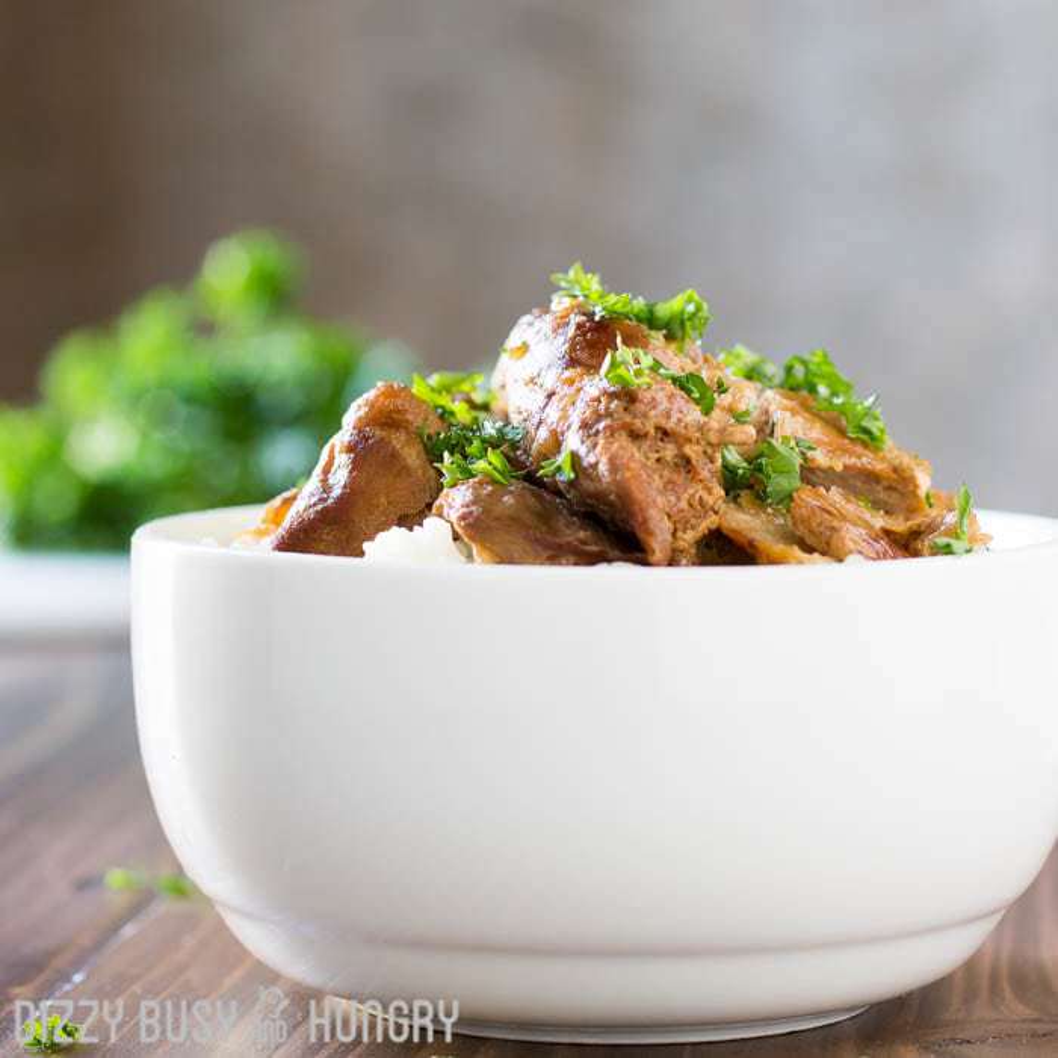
Question: Estimate the physical length of the chopped parsley garnish at <635, 307> from the picture. (Unit: m) Format: JSON
Answer: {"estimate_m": 0.025}

Question: Please work out how wide the browned meat chunk at <620, 426> is. (Unit: m) Format: JSON
Answer: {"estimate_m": 0.027}

Question: Depth to the browned meat chunk at <620, 426>, please. (Unit: m) Format: JSON
Answer: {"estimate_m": 0.413}

Question: At what distance from the camera does the chopped parsley garnish at <635, 307> appear? (Unit: m) Format: JSON
Answer: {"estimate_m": 0.452}

